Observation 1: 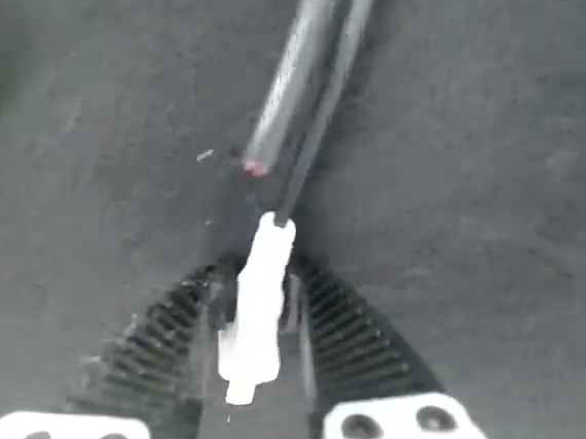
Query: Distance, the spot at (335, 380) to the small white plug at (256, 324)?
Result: 3.2 cm
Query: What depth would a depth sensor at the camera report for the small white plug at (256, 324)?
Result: 11.6 cm
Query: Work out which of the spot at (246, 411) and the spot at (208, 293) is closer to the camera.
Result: the spot at (208, 293)
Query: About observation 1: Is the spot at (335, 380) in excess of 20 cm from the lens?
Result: no
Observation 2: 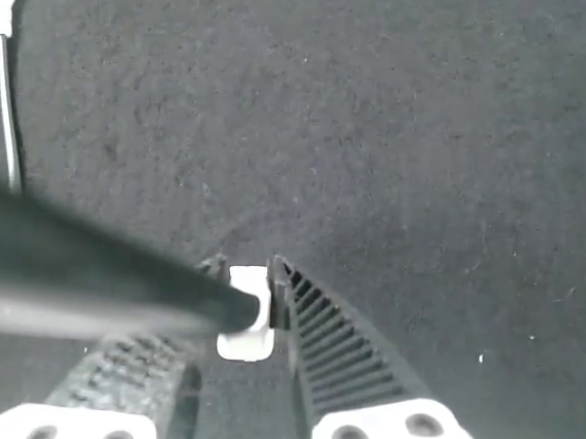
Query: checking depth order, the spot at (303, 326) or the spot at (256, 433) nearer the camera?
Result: the spot at (303, 326)
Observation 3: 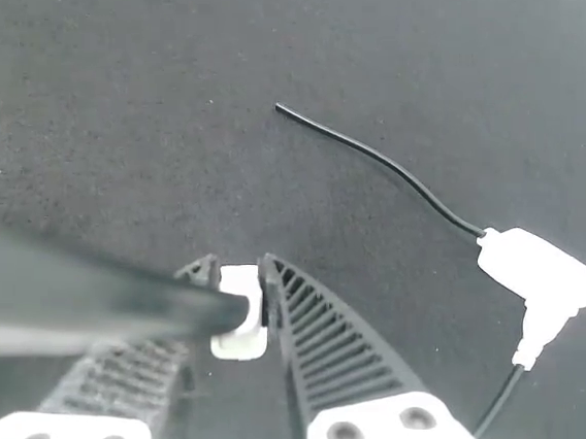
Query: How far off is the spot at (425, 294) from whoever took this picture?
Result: 23.4 cm
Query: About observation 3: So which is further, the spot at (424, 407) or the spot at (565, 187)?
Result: the spot at (565, 187)
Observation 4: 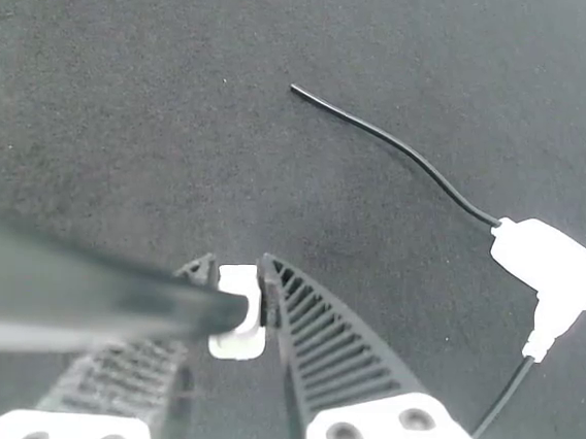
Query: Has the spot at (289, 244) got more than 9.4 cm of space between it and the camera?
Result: yes
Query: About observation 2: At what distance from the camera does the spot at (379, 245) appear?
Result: 17.1 cm
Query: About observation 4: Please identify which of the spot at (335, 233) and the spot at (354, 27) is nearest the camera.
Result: the spot at (335, 233)
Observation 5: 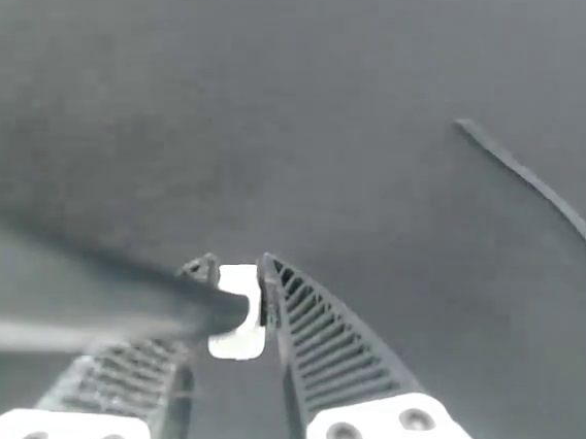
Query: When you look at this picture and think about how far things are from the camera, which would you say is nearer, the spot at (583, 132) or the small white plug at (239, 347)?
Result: the small white plug at (239, 347)
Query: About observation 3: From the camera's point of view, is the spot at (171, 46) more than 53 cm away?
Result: no
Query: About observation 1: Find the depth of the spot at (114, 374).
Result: 8.8 cm
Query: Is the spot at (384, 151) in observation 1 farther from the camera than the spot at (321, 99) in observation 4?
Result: no
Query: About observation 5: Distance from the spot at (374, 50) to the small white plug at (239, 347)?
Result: 17.9 cm
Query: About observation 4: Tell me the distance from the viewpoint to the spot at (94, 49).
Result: 22.7 cm
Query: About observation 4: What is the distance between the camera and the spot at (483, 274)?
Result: 23.9 cm
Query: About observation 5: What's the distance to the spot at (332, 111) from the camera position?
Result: 22.6 cm
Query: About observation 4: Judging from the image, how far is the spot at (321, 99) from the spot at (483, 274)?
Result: 12.2 cm
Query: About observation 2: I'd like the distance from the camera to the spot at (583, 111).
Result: 17.4 cm
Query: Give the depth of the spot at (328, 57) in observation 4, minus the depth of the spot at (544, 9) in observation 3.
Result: -7.0 cm
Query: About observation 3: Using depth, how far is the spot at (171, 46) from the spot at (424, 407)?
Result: 22.7 cm
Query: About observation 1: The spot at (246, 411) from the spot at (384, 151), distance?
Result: 9.9 cm
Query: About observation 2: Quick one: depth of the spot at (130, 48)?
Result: 19.3 cm
